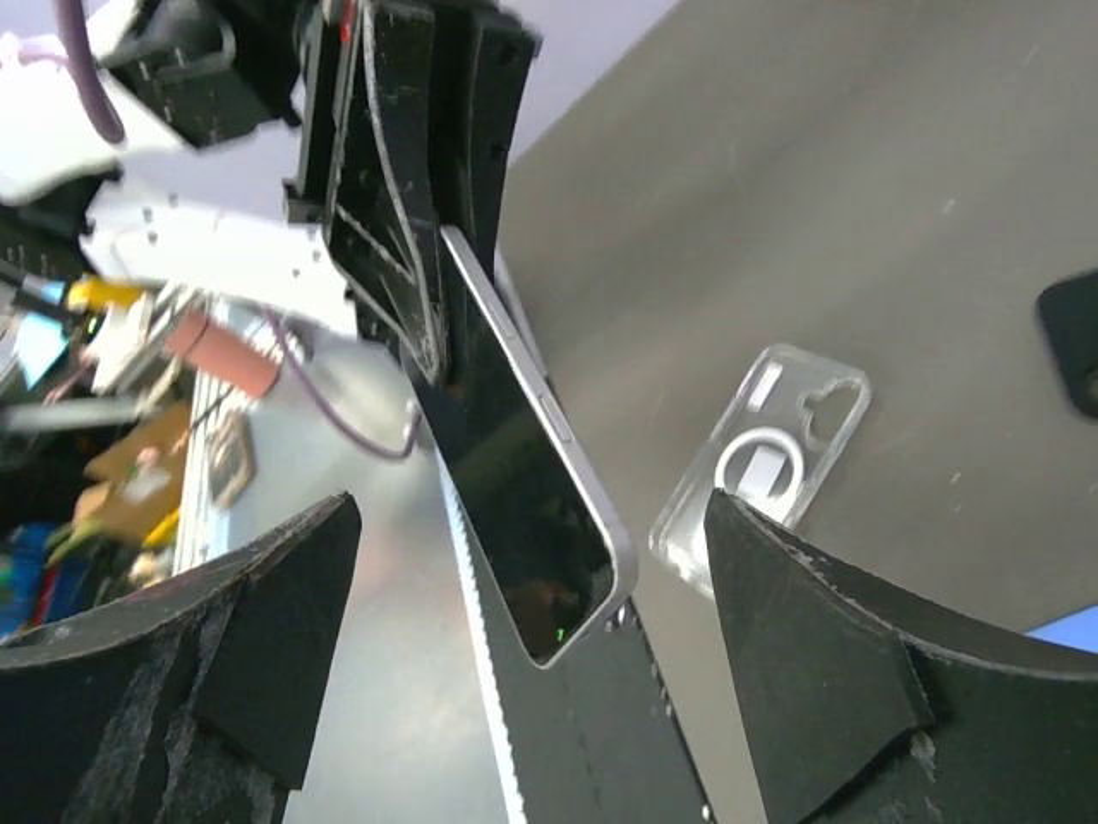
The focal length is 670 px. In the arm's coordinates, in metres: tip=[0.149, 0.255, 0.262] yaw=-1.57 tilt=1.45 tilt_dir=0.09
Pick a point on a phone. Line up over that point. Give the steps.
Phone: at (542, 519)
Where the gripper would land: (606, 547)
Error right in the picture ≈ -0.023 m
Error up in the picture ≈ 0.015 m
Picture right, in the arm's axes = (cos(yaw), sin(yaw)) = (cos(-1.57), sin(-1.57)) = (0.001, -1.000)
Picture up, in the arm's axes = (-sin(yaw), cos(yaw)) = (1.000, 0.001)
Move = error right · picture right + error up · picture up = -0.023 · (0.001, -1.000) + 0.015 · (1.000, 0.001) = (0.015, 0.023) m
Goal = tip + move = (0.149, 0.255) + (0.015, 0.023) = (0.164, 0.278) m
Distance to move = √(0.015² + 0.023²) = 0.027 m
Lined up already (within 0.02 m)? 0.027 ≥ 0.02, so no
